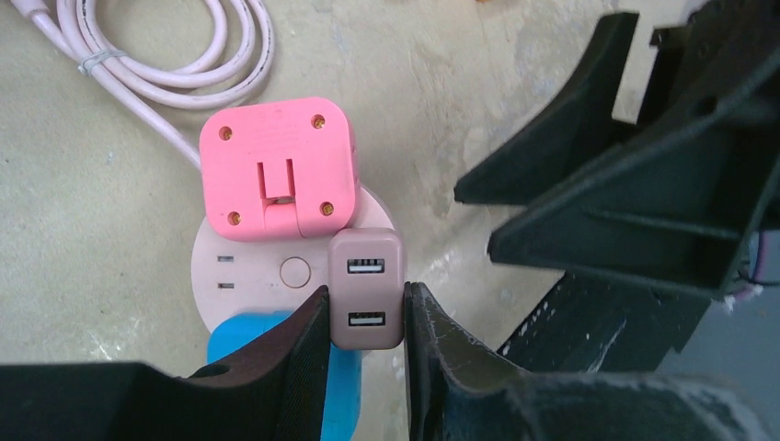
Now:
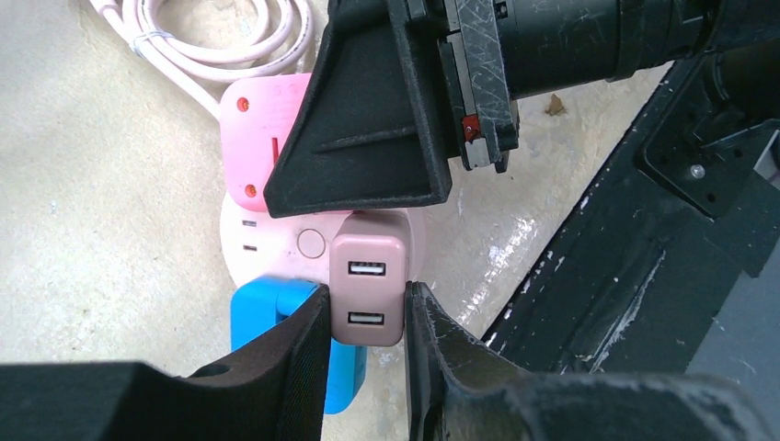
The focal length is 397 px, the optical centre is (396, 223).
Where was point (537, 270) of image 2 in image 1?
[534, 317]
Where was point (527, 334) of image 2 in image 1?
hidden
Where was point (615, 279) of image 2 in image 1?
[587, 337]
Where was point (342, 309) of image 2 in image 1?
moved
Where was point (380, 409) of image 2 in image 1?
[389, 418]
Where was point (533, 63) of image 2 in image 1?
moved
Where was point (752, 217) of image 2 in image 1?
[684, 306]
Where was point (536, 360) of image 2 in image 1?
hidden
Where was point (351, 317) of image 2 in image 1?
moved
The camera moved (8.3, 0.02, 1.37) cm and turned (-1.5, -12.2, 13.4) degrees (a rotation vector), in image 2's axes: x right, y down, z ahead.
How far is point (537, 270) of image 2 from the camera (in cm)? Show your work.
In image 1: (534, 317)
Lens distortion: small
With the camera's turn undone = (534, 317) rotated by (1.5, 12.2, -13.4) degrees = (656, 267)
Parallax in x = 656 - 537 = 119 px
Pixels from centre = 656 - 396 = 260 px
Depth = (focal length * move right - pixels from centre * move ahead) / parallax = (397 * 8.3 - 260 * 1.37) / 119 = (3295.1 - 356.2) / 119 = 2938.9 / 119 = 24.7 cm
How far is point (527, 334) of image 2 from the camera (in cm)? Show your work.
In image 1: hidden, so can't triangulate
Depth by eye: about 23.9 cm
